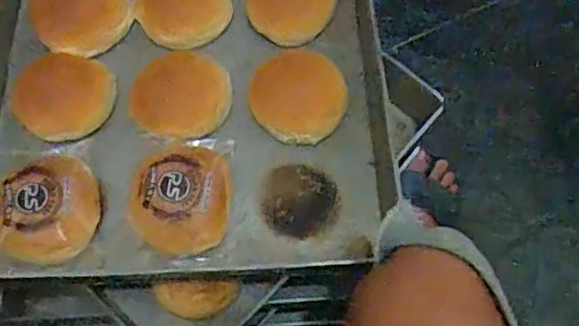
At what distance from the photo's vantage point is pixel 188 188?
567mm

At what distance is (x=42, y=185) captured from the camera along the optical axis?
0.56 metres

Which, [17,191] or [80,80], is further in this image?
[80,80]

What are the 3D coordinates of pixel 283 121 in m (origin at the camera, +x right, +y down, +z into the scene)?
(-0.006, -0.043, 0.622)

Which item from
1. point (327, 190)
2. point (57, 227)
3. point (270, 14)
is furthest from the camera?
point (270, 14)

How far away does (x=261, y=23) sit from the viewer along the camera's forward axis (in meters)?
0.70

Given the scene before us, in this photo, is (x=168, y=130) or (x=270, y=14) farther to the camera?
(x=270, y=14)

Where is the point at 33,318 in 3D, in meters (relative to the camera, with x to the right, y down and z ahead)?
(-0.258, 0.157, 0.606)

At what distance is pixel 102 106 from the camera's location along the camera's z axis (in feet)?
2.12

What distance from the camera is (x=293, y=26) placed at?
0.70 m

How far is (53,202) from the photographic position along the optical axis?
1.818 ft

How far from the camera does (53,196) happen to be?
21.85 inches

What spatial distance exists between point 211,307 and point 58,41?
326 mm

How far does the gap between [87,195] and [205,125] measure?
144 millimetres

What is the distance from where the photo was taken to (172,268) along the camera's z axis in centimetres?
56.9

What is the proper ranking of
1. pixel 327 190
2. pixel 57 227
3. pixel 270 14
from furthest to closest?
pixel 270 14, pixel 327 190, pixel 57 227

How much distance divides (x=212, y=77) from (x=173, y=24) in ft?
0.32

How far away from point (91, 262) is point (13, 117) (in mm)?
169

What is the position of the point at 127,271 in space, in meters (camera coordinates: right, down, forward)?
(-0.152, 0.102, 0.564)

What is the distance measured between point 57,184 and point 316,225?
25.2cm

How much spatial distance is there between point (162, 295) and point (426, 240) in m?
0.28

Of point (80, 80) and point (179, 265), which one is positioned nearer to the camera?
point (179, 265)

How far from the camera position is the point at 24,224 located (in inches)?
21.61
